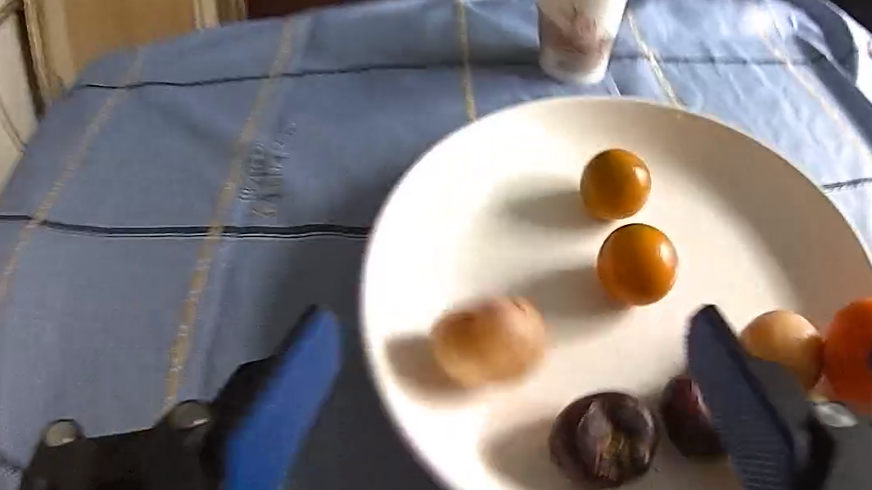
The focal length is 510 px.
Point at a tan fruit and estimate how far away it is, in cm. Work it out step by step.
Pixel: (491, 340)
Opposite edges: (434, 359), (545, 327)
Span in the image = √((545 − 434)² + (359 − 327)²) = 116 px
True span ≈ 4.4 cm
Distance from the camera = focal length × true span / span in the image = 510 × 4.4 / 116 = 19.3 cm
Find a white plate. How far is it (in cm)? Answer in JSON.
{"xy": [764, 165], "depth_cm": 27.9}
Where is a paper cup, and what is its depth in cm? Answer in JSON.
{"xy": [582, 14], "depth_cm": 33.3}
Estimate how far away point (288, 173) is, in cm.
29.2
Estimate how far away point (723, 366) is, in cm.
9.2
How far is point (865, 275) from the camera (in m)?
0.22
